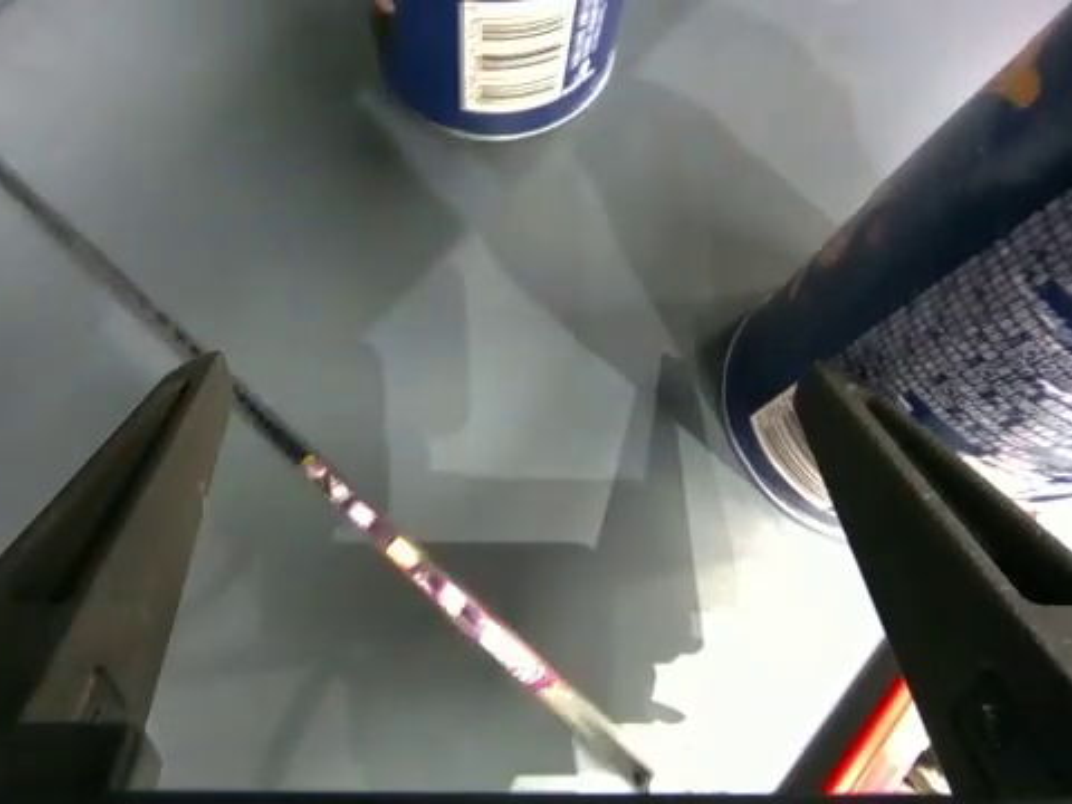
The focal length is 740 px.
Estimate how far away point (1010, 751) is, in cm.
7.7
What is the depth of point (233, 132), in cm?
20.0
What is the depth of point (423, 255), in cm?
18.9
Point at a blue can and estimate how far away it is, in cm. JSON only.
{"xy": [496, 65], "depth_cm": 17.0}
